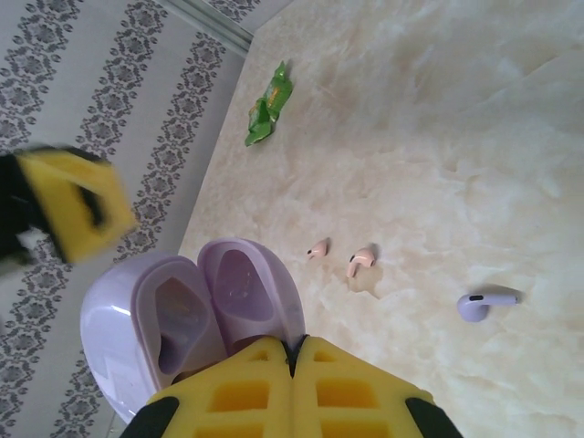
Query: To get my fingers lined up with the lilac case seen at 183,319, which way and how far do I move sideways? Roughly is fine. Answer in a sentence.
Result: For the fingers to line up with the lilac case seen at 183,319, the hand should shift 28 millimetres left.
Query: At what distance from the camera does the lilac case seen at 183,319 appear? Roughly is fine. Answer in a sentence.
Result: From where the picture was taken, the lilac case seen at 183,319 is about 90 millimetres away.
